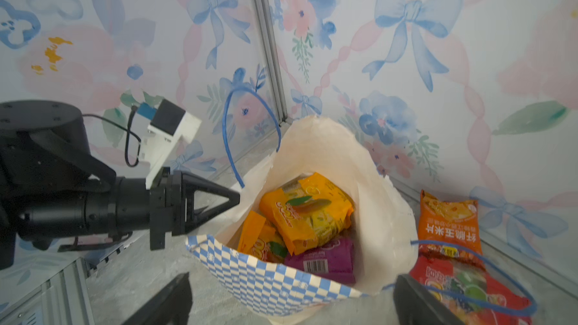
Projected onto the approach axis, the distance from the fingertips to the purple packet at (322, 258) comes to 23.6 centimetres.
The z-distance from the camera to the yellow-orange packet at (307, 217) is 44.3 centimetres.
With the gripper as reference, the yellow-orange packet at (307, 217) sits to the right.
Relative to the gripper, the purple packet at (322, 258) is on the right.
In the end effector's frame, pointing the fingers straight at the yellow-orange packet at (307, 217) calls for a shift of 1.8 centimetres right and 20.3 centimetres down.
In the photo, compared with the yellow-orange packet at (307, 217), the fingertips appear lower.
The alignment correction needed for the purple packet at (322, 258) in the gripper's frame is 4.7 centimetres right and 25.6 centimetres down.
